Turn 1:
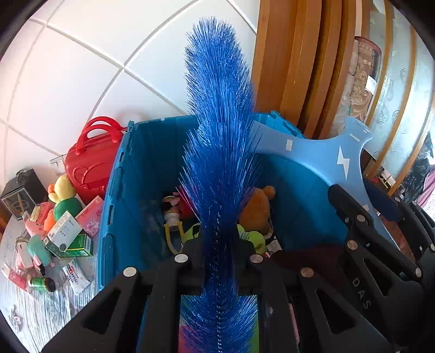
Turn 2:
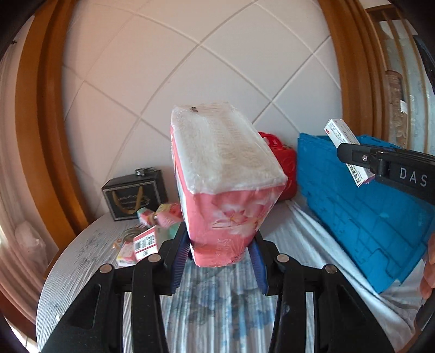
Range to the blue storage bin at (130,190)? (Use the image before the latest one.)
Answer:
~9.5 inches
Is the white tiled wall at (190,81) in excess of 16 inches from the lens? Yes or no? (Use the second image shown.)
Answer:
yes
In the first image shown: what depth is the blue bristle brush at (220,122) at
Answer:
~4.0 inches
